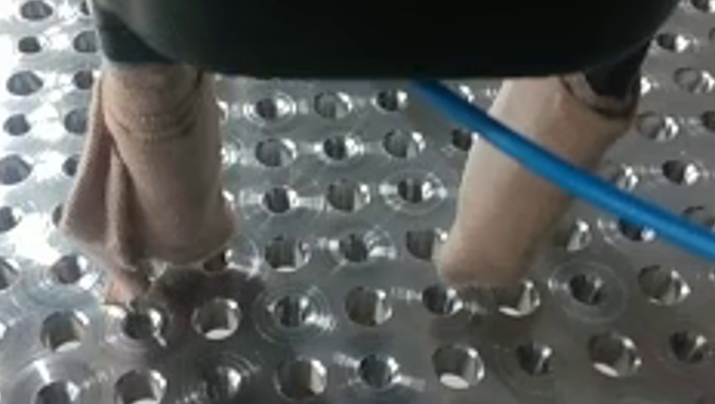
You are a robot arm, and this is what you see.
* **relative depth the spot at pixel (167, 340) wrt the spot at pixel (155, 158) (millimeters):** 37
* **closest to lens, the spot at pixel (439, 263) or the spot at pixel (587, 134):** spot at pixel (587, 134)
* **dist the spot at pixel (587, 134) to the spot at pixel (433, 306) (millimeters):** 57
* **depth at the spot at pixel (66, 362) (millimeters):** 167
* **the spot at pixel (433, 306) z-depth (millimeters):** 182
* **the spot at pixel (257, 399) camera depth (millimeters):** 164
